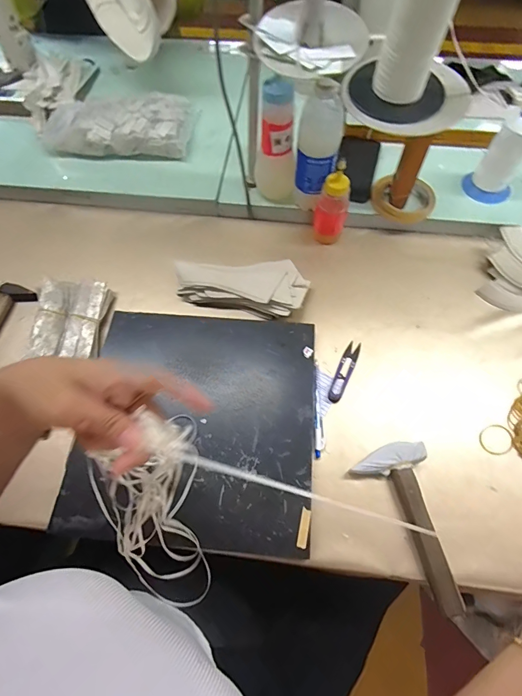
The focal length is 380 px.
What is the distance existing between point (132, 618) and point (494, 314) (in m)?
0.603

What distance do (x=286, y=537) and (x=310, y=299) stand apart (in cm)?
33.6

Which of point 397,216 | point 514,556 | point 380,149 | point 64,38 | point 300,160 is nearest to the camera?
point 514,556

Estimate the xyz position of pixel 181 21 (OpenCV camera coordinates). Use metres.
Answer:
(-0.205, -0.843, 0.971)

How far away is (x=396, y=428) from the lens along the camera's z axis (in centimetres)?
51.1

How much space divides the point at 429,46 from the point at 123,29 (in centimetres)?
61.6

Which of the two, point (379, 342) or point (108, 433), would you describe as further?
point (379, 342)

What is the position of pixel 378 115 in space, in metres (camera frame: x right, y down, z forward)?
(0.120, -0.239, 0.387)

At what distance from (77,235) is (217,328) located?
347 millimetres

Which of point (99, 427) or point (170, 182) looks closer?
point (99, 427)

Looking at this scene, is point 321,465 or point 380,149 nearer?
point 321,465

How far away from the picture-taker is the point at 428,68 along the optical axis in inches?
14.26

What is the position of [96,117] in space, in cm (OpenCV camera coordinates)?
(-29.7, -41.6, 67.9)

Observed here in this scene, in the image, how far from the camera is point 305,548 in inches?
16.72

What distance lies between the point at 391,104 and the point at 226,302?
322mm

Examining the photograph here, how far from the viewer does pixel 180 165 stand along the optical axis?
2.270 ft

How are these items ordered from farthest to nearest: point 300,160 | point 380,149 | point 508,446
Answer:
point 380,149 → point 300,160 → point 508,446

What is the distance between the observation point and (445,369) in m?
0.547

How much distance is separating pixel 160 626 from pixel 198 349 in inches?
12.83

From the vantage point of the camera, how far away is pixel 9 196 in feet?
2.275

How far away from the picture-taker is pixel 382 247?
64.2 cm

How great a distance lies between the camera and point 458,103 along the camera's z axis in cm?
37.8

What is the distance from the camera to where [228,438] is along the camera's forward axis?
0.478 metres
